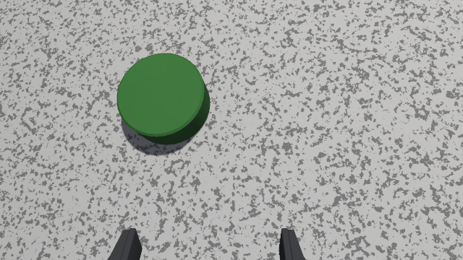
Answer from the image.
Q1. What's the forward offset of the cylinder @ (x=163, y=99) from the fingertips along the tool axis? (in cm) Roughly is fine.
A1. 7cm

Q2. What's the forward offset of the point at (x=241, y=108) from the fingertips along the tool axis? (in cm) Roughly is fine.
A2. 8cm

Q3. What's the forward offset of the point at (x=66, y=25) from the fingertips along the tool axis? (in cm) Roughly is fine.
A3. 14cm

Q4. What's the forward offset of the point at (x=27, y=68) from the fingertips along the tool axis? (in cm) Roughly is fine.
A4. 12cm

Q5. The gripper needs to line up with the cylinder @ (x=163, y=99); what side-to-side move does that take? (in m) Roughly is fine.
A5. Left: 0.03m

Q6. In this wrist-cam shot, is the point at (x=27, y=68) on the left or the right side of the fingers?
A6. Left

